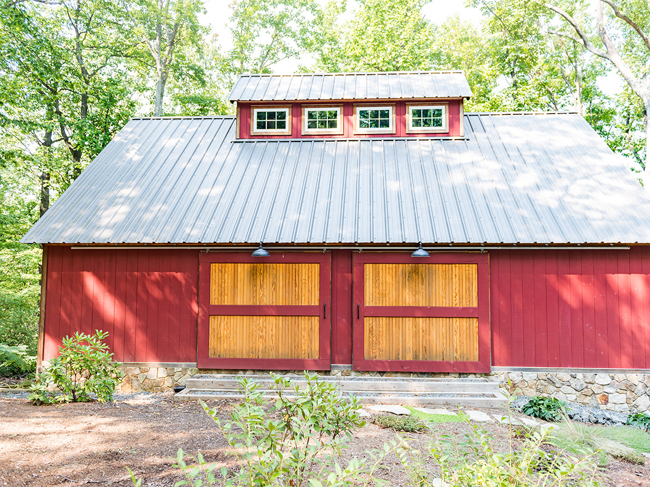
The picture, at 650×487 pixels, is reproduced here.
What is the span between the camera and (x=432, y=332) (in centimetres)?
728

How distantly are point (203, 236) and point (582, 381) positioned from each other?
22.8 ft

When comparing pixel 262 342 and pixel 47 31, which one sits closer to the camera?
pixel 262 342

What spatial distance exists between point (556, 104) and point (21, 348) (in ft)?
71.2

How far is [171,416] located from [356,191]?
198 inches

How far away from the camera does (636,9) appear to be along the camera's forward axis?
51.6 feet

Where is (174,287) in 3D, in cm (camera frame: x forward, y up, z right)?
(773, -80, -274)

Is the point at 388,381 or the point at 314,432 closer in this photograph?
the point at 314,432

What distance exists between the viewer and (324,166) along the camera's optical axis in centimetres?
913

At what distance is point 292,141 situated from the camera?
33.3 feet

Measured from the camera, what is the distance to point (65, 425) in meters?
4.75

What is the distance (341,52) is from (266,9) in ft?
14.8

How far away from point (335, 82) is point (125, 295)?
7.34 meters

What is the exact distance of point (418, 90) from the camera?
10269 mm

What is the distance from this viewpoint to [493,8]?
1777 cm

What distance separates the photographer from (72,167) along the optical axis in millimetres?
15632

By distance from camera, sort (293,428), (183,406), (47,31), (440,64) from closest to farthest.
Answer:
(293,428)
(183,406)
(47,31)
(440,64)

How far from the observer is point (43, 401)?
5.98 m

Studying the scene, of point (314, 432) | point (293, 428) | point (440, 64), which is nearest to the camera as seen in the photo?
point (293, 428)

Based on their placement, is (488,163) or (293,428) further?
(488,163)

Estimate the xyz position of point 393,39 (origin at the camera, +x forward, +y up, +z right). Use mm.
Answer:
(20452, 10041, 3361)

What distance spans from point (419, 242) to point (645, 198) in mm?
4446

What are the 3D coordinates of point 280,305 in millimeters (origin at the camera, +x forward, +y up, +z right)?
(7540, -1110, -791)
